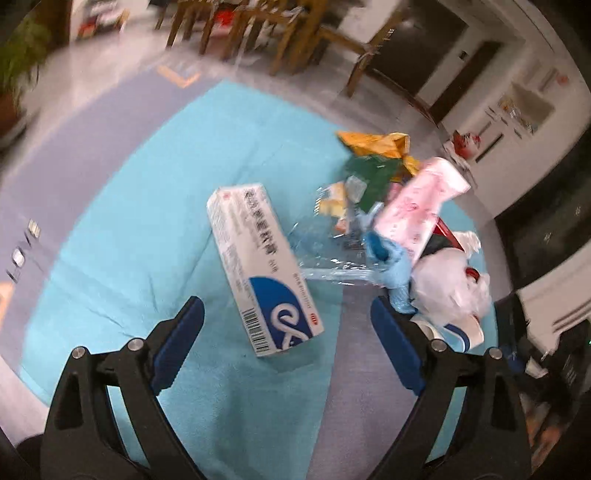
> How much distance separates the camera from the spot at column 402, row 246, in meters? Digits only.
0.185
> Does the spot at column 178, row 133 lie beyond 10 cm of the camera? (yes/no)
yes
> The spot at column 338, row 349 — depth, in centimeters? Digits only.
18.7
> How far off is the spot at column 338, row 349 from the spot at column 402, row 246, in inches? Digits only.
4.3
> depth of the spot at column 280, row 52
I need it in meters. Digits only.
1.008
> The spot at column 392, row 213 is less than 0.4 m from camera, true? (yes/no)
yes
